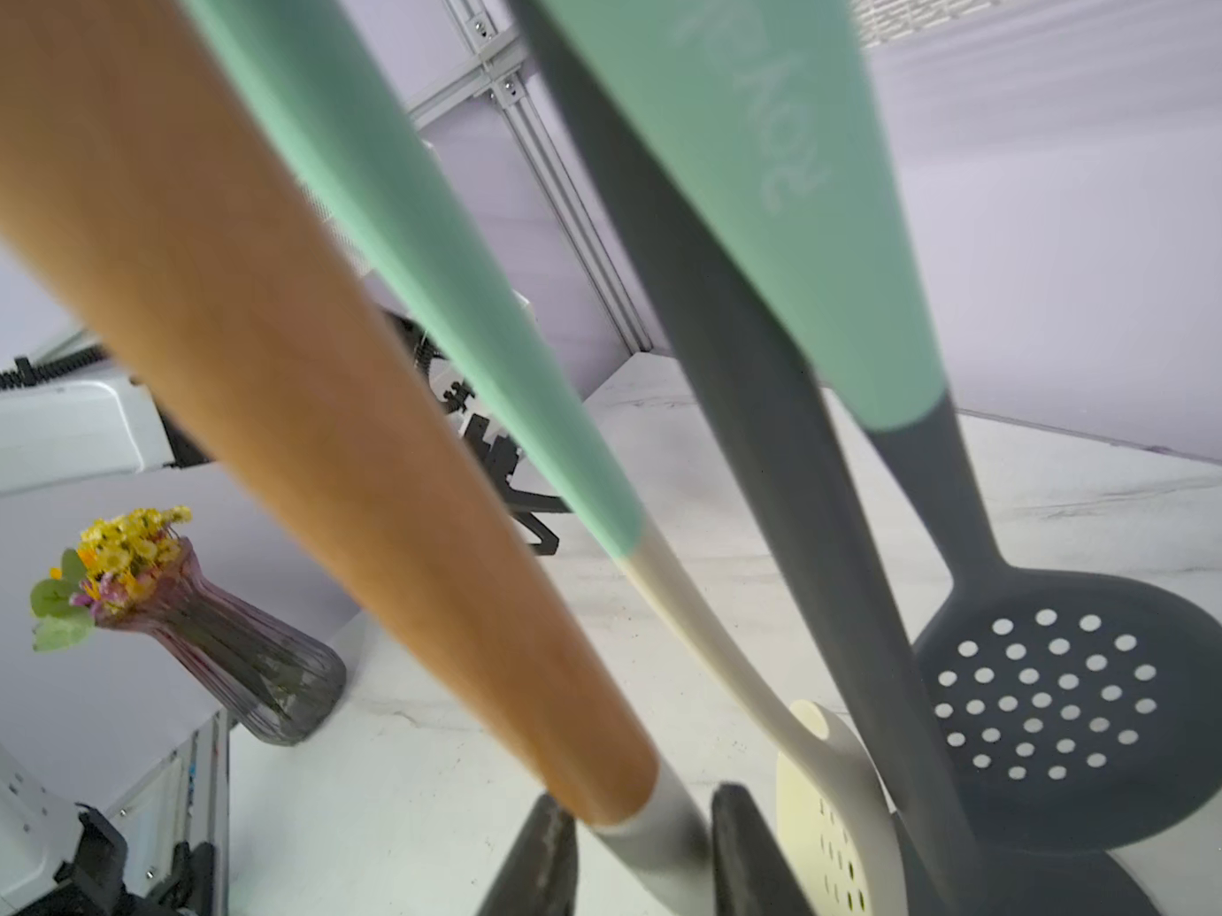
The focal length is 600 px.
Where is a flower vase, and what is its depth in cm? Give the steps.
Location: (267, 668)
Edge pixels: (153, 590), (324, 719)
Size in the image = √((324 − 153)² + (719 − 590)²) = 214 px
Actual size ≈ 20.4 cm
Distance from the camera = focal length × actual size ÷ size in the image = 600 × 20.4 ÷ 214 = 57.2 cm
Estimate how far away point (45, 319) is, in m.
0.582
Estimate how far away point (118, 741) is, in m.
0.719
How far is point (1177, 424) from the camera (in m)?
0.393
